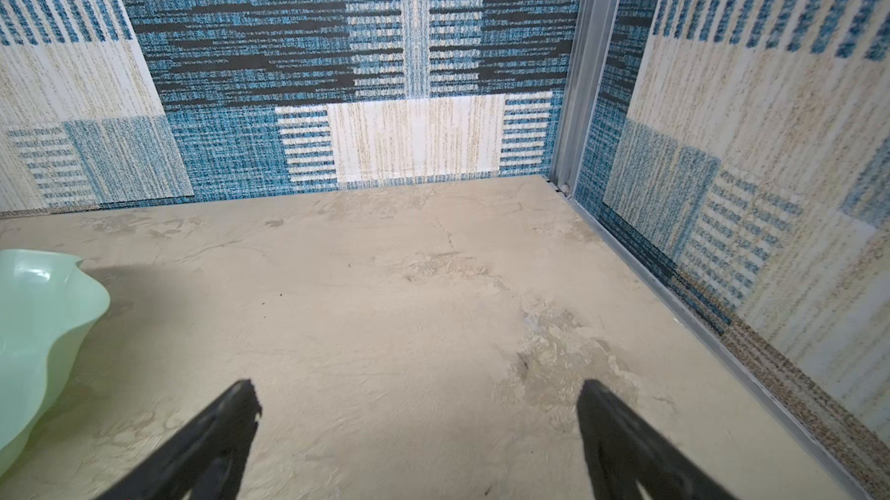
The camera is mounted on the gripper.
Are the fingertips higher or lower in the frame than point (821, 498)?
higher
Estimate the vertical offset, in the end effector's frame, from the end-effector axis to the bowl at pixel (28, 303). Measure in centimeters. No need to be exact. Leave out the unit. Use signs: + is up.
-8
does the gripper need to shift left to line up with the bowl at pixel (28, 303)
yes
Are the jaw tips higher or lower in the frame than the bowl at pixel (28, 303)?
lower
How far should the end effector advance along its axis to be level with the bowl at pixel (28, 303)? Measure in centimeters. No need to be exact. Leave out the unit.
14
